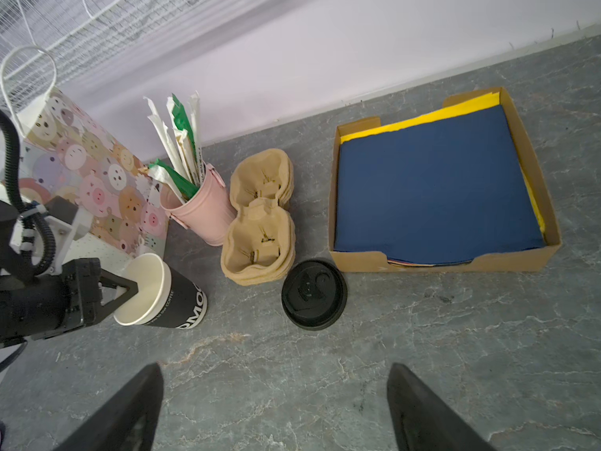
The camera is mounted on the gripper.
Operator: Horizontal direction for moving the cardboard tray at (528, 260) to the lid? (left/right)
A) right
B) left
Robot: B)
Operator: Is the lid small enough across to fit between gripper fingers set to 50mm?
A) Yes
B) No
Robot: B)
